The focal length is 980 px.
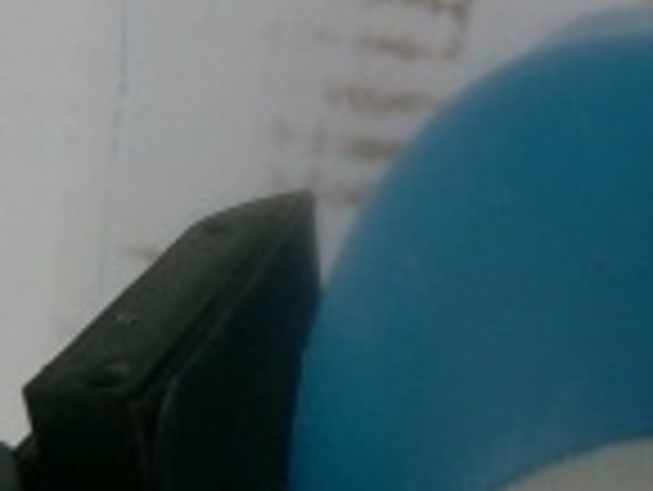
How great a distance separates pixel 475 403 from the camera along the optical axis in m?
0.070

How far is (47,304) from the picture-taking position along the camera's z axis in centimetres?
25.1

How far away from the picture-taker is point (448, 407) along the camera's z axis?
71 mm

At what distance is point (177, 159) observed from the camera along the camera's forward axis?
0.767ft

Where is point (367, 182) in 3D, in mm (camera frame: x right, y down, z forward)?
(10, -14, 223)

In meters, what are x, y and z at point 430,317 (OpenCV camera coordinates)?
(0.008, 0.005, 0.075)

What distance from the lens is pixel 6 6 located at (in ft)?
0.777

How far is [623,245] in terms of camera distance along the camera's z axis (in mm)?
70

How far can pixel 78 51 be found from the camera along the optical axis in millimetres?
235

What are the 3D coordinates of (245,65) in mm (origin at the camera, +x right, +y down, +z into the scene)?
(-17, -40, 225)

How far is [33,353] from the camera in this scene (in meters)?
0.255

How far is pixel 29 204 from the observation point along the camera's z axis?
246mm
